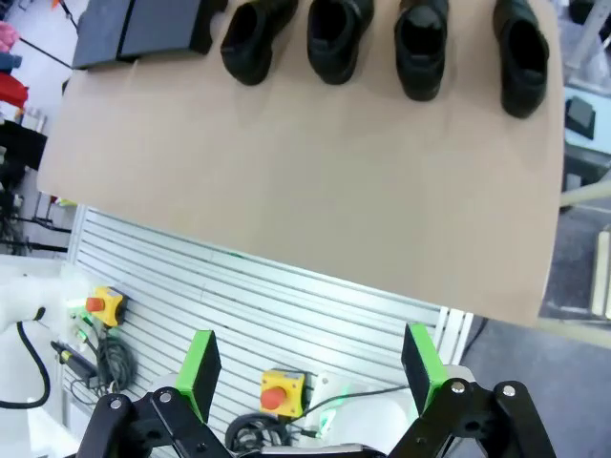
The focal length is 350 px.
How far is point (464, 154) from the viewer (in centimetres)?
46.0

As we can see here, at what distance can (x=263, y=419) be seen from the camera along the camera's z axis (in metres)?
0.627

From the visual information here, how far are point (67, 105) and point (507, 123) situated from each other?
3.451ft

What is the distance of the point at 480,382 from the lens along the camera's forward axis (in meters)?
1.158

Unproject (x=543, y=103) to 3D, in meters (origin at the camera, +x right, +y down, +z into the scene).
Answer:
(0.375, -0.209, 0.425)

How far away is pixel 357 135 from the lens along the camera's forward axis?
51.0 cm

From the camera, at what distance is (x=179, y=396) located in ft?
0.301

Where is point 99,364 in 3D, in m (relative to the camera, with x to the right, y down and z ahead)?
(-0.536, 0.333, 0.750)

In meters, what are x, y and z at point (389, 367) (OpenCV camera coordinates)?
(0.152, 0.240, 0.588)

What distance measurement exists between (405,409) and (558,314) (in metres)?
0.994

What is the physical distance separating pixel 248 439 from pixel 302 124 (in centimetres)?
61.8

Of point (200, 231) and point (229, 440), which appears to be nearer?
point (200, 231)

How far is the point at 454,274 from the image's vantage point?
44.9 cm

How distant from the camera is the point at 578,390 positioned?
3.327ft

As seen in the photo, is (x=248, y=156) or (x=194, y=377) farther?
(x=248, y=156)

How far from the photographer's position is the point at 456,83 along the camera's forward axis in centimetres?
47.0

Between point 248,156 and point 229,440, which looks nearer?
point 248,156

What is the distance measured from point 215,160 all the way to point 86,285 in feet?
1.832

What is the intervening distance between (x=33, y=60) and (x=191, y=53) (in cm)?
383.5

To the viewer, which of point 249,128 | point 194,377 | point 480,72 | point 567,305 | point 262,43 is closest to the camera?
point 194,377

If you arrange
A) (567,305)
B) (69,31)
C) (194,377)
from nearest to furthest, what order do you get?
(194,377)
(567,305)
(69,31)

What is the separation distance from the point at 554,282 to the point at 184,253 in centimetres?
131.3

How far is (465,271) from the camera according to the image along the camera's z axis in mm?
445
